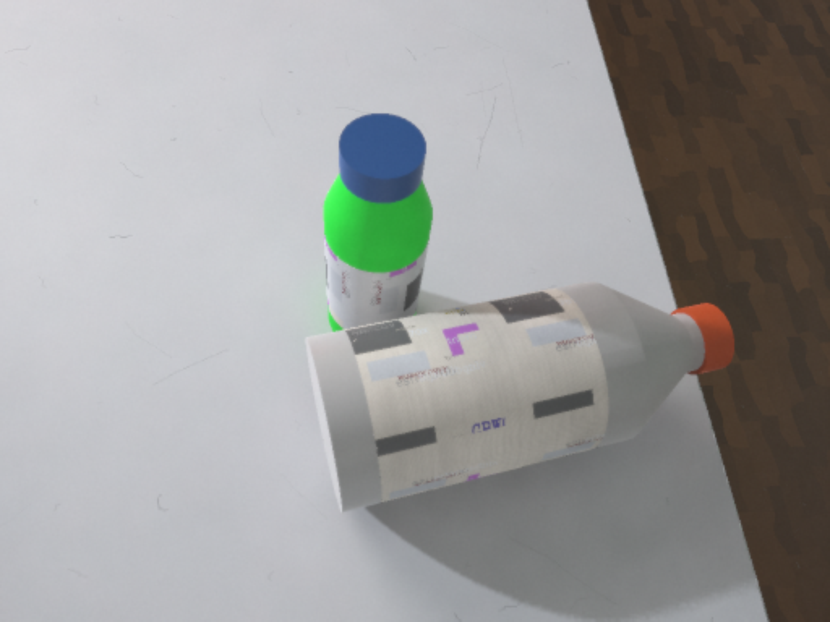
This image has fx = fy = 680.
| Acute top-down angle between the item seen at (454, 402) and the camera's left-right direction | 15 degrees |
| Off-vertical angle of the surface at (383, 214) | 20 degrees |
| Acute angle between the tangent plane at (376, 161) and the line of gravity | 90 degrees |
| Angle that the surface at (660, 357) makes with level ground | 41 degrees |
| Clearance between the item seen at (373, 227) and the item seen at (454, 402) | 0.7 cm |
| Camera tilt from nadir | 30 degrees |
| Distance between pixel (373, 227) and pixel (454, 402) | 6.9 cm |
